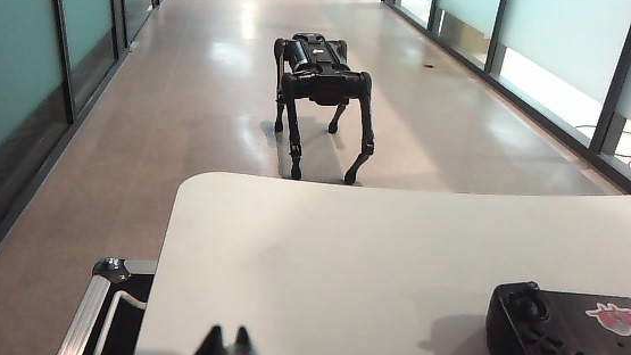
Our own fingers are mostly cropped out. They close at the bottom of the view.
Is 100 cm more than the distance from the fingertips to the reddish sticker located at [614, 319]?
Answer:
Yes.
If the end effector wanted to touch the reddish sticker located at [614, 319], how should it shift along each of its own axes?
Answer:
26.6 cm to the right / 23.4 cm down / 21.8 cm forward.
